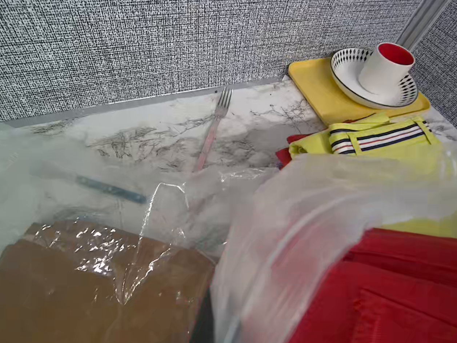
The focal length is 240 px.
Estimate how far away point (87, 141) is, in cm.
42.5
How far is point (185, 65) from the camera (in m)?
0.510
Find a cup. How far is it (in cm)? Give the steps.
Pixel: (387, 67)
Opposite edges: (369, 57), (400, 79)
Size in the image = sqrt((400 - 369)^2 + (79 - 57)^2) = 38 px
Actual size: about 8.0 cm
Distance from the camera = focal length * actual size / size in the image = 240 * 8.0 / 38 = 50.5 cm
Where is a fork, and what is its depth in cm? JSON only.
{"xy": [224, 100], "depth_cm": 51.7}
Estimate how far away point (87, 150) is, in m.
0.416
